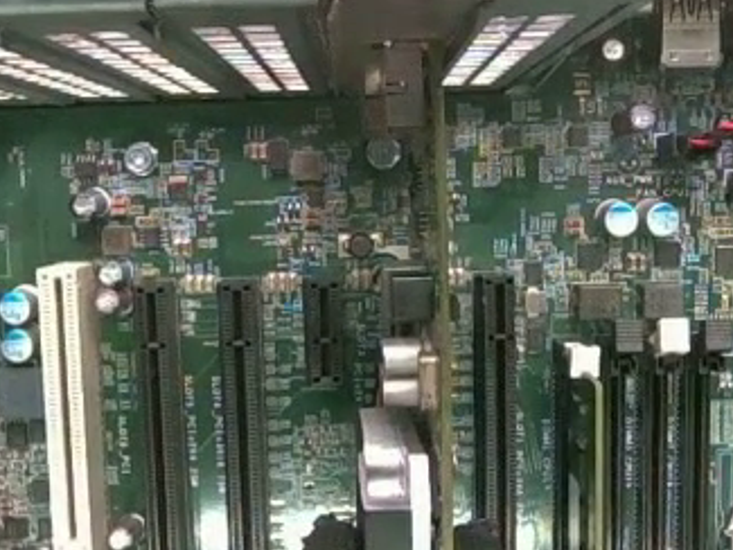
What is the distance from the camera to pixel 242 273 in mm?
217

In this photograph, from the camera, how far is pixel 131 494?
0.728ft

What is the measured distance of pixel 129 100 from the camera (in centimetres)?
21.0

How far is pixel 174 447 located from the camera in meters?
0.22

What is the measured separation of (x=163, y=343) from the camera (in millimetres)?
215

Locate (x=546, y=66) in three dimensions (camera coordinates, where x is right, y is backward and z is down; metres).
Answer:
(0.038, -0.189, -0.045)

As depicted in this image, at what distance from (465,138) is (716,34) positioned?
60 mm

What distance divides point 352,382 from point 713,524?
9.7 cm

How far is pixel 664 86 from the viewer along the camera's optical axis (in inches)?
8.37

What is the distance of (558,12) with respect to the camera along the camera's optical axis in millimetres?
121

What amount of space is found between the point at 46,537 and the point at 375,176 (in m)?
0.12

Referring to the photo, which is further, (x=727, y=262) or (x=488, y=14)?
(x=727, y=262)

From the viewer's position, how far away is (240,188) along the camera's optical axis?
21.5 centimetres

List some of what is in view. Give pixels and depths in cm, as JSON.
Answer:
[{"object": "green motherboard", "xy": [246, 273], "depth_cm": 21.7}]

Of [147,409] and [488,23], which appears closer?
[488,23]

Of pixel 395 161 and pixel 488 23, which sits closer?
pixel 488 23

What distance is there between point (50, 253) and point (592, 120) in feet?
0.45

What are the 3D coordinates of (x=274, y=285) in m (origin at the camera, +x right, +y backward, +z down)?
(-0.023, -0.218, 0.002)
